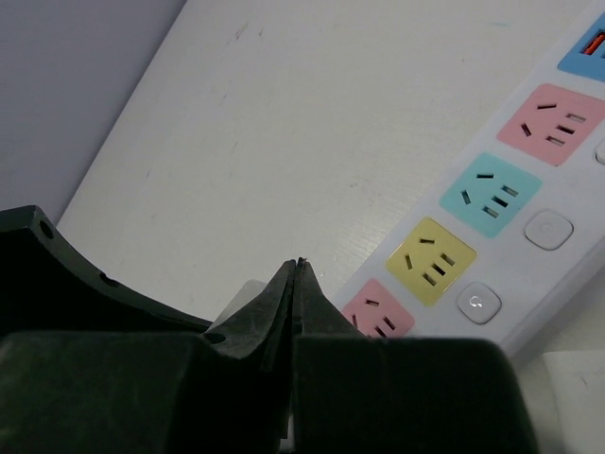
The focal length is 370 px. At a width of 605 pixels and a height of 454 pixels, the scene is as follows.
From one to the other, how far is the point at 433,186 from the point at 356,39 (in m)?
0.191

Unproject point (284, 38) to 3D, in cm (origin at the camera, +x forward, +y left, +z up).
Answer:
(39.4, 2.8, 19.8)

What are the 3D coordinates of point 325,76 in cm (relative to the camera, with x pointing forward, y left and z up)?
(32.7, -1.4, 13.1)

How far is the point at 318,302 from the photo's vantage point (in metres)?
0.101

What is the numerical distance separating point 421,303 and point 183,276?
0.242 m

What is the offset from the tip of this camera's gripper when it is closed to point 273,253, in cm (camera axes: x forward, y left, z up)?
(13.8, 2.3, -0.3)

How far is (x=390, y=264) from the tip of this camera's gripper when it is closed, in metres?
0.062

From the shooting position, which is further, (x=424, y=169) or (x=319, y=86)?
(x=319, y=86)

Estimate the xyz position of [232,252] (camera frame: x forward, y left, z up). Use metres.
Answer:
(0.317, 0.066, -0.023)

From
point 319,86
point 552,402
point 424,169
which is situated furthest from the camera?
point 319,86

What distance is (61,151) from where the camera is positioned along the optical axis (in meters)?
0.605

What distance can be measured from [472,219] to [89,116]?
2.136 ft

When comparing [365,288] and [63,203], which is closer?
[365,288]

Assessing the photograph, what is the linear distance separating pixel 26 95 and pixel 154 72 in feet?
0.612

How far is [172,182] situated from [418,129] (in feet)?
0.967

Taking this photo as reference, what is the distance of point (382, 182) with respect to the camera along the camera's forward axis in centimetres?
24.9

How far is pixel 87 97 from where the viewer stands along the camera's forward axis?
604 millimetres

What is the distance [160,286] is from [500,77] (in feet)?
1.099

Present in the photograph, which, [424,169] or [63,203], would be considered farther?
[63,203]

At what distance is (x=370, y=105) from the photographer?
28.1 centimetres

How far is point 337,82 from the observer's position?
0.314 metres

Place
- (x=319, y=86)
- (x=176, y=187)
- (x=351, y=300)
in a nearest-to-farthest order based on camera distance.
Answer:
(x=351, y=300), (x=319, y=86), (x=176, y=187)

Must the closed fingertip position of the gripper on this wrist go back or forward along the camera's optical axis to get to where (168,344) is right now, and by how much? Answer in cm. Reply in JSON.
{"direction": "back", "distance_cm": 11.5}

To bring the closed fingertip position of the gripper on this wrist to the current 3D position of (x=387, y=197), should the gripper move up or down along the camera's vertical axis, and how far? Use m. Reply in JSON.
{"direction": "up", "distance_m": 0.036}

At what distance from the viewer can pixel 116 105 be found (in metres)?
0.635

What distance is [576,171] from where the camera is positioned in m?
0.153

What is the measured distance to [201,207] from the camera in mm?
371
